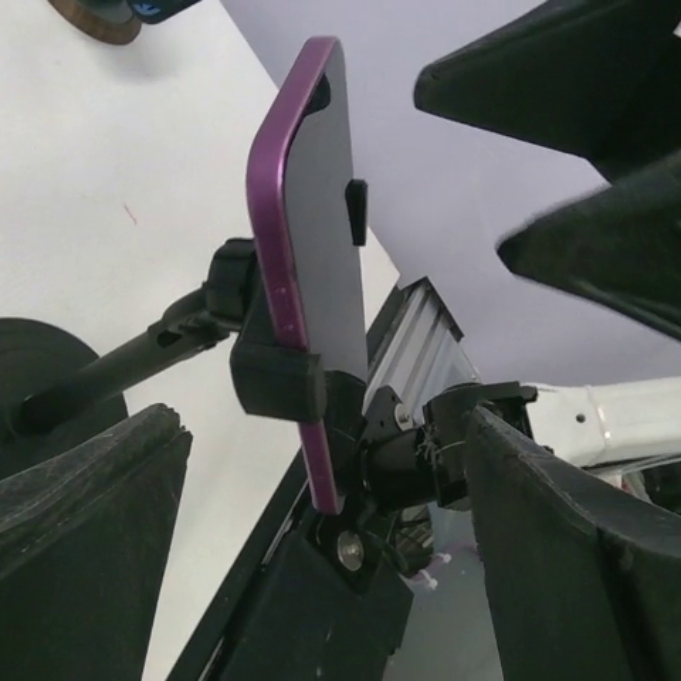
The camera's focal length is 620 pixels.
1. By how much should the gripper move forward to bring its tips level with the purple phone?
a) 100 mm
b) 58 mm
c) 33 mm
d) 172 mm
c)
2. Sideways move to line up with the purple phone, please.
left by 4 mm
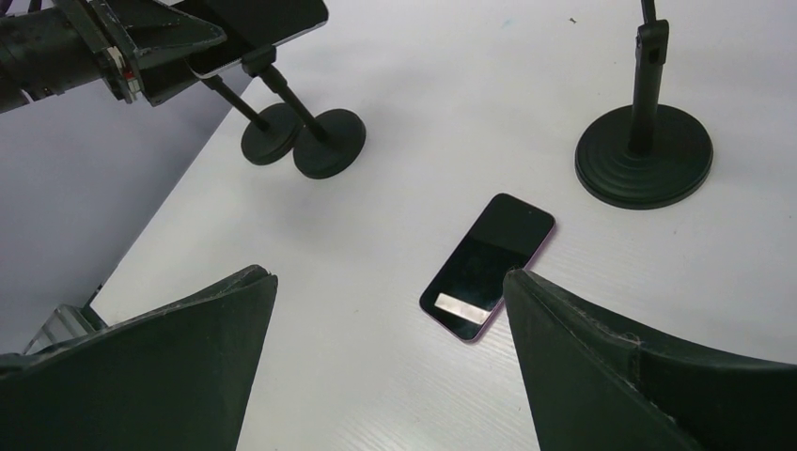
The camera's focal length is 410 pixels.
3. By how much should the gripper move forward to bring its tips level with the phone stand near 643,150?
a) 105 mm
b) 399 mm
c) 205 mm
c)
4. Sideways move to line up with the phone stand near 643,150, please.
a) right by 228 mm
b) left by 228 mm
a)
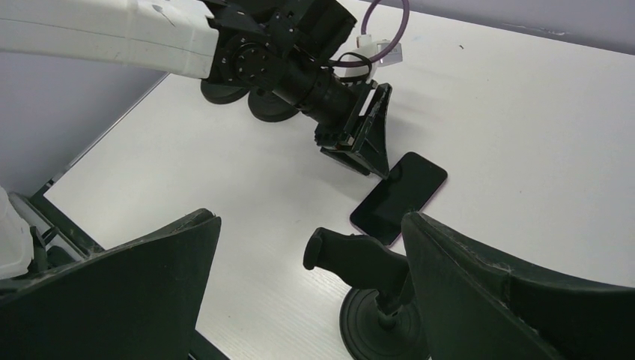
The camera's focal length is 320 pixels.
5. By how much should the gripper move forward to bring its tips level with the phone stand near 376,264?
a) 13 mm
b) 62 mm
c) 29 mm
a)
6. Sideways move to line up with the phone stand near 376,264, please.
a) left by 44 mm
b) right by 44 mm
b)
